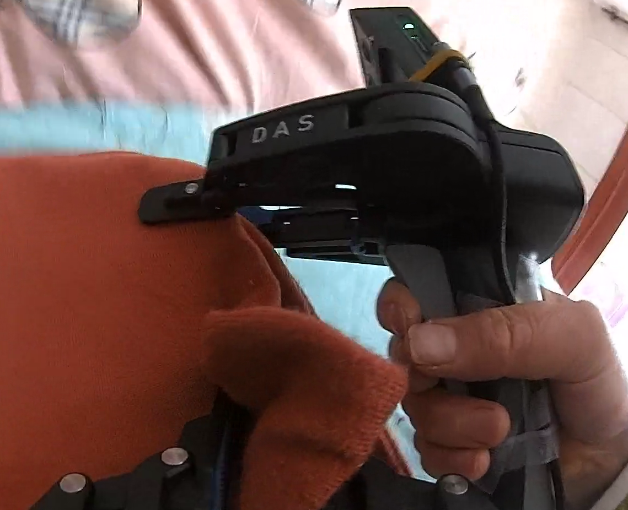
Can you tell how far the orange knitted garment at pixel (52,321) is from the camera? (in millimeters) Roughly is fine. 110 mm
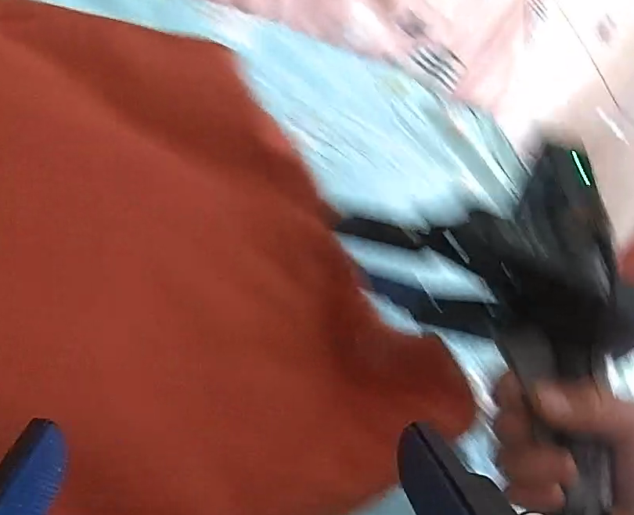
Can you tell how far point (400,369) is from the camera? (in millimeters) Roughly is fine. 252 mm
